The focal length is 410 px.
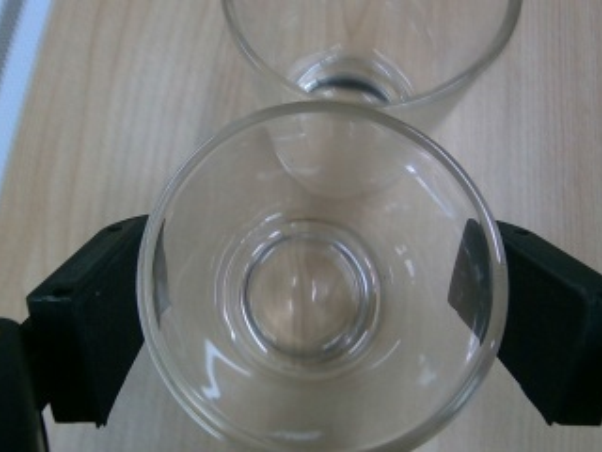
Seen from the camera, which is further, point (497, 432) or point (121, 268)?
point (497, 432)

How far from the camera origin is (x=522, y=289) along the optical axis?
0.083 meters

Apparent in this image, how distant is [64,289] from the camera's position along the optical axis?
0.213ft

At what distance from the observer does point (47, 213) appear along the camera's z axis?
17.7cm

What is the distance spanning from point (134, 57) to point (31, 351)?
0.171m

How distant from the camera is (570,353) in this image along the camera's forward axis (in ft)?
0.236

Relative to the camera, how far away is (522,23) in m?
0.195

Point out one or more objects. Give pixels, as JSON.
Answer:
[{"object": "clear drinking glass", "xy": [316, 179]}]

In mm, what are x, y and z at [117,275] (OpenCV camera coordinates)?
(-36, 10, 77)

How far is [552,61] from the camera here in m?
0.191

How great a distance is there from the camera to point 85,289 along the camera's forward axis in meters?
0.066

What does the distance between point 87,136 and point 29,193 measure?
1.46 inches

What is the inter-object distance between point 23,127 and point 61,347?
168mm

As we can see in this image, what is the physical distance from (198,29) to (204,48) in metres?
0.011

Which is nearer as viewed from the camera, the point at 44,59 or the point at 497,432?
the point at 497,432

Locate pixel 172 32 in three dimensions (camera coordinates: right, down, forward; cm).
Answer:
(-6.4, -9.5, 19.7)

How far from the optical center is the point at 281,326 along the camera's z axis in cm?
15.0
